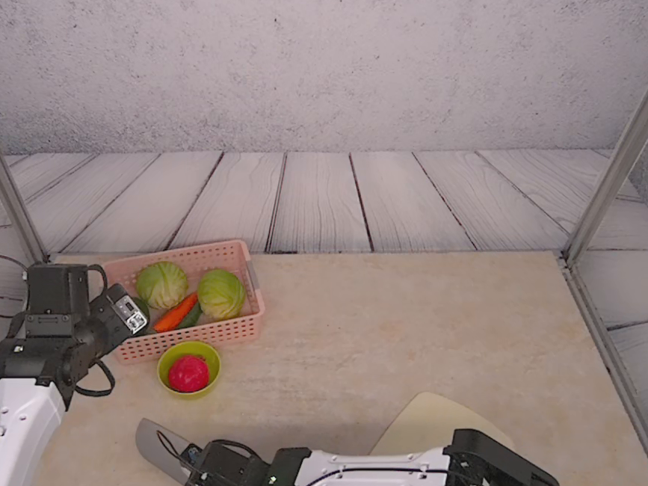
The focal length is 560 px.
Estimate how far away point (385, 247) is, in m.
1.269
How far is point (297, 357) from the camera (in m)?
1.065
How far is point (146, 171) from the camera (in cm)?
111.2
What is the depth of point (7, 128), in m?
1.042
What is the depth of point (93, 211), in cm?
118.8
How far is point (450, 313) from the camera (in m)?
1.140
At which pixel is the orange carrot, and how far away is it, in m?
(177, 312), 1.111 m
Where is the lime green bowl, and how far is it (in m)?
(170, 354), 1.009 m
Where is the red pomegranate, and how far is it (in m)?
(189, 373), 0.967 m
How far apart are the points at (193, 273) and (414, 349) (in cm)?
47.0
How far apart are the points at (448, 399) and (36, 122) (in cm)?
89.5
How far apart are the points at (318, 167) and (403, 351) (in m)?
0.391
